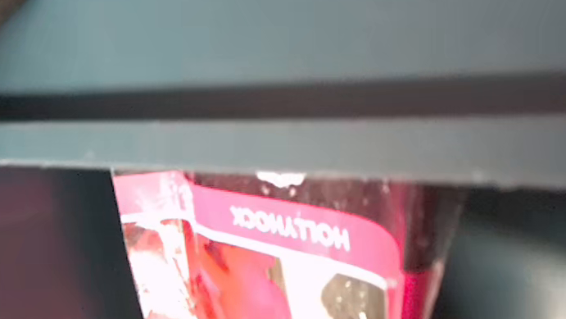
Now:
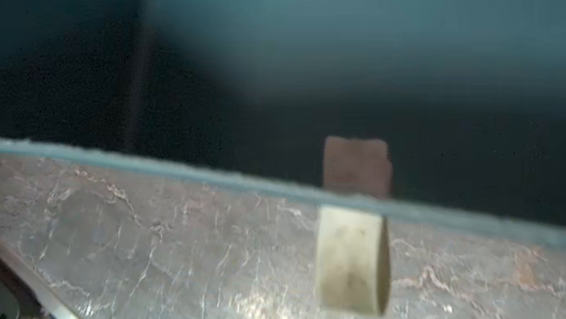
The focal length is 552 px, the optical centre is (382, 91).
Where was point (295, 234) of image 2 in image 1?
out of view
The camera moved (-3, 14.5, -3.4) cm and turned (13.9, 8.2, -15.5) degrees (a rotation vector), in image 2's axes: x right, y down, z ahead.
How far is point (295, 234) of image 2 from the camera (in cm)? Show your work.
In image 1: out of view, so can't triangulate
Estimated depth ~ 30.1 cm
